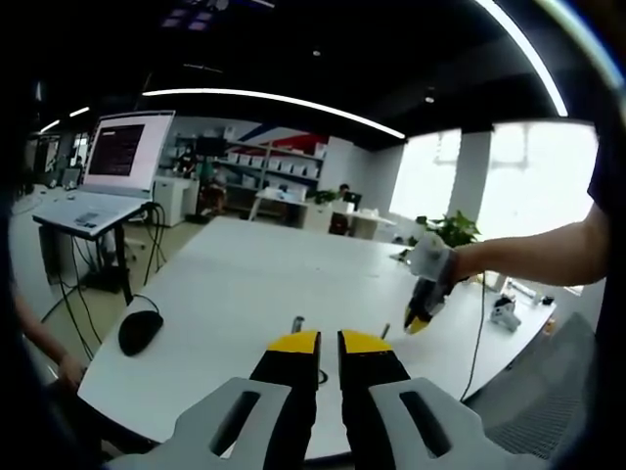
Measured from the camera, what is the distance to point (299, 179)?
5.665 meters

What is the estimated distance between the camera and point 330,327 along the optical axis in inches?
16.83

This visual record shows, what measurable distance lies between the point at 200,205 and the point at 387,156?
15.590 feet

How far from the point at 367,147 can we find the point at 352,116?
1826 millimetres

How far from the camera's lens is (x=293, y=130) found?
5328 mm

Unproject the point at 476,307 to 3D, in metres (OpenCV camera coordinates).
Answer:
(0.636, 0.285, 0.654)

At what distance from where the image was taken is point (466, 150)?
103.35 inches

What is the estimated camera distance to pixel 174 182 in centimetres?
258.9

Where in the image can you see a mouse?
(140,330)

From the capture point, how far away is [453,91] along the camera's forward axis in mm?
2224

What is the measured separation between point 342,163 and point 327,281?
578.4 centimetres

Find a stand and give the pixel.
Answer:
(122, 260)

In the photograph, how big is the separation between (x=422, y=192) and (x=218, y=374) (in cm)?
418.6

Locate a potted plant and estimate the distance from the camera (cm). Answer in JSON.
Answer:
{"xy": [450, 235], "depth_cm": 92.4}

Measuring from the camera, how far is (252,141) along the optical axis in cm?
511.5

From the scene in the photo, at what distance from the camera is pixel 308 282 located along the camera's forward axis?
62.5 centimetres

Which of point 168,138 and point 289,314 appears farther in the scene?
point 168,138

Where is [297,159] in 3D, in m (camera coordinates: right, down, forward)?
(-0.738, -2.264, 5.533)

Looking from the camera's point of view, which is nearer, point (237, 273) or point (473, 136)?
point (237, 273)

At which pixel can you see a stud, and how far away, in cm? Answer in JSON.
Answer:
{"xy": [385, 331], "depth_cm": 38.3}
